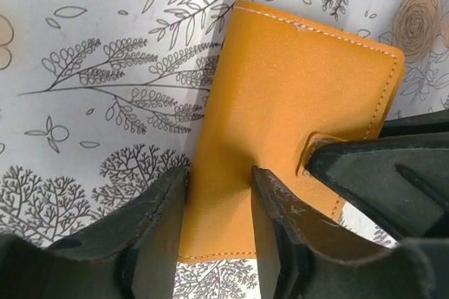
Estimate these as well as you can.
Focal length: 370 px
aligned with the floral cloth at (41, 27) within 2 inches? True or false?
False.

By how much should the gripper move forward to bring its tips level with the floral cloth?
0.5 inches.

